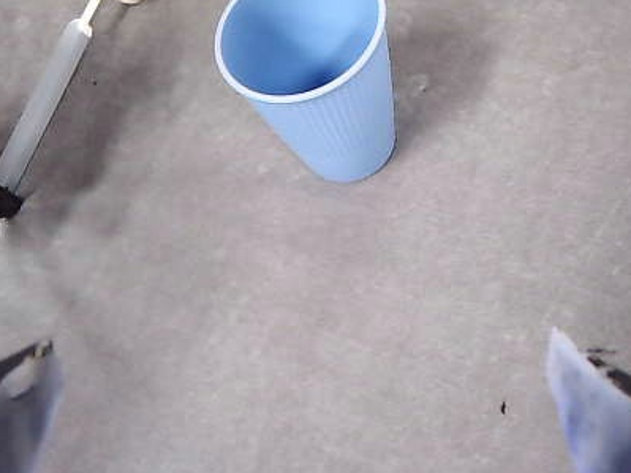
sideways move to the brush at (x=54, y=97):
left by 0.168 meters
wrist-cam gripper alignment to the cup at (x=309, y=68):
left by 0.001 meters / up by 0.010 meters
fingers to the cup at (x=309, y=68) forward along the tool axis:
0.277 meters
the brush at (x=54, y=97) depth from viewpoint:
0.470 meters
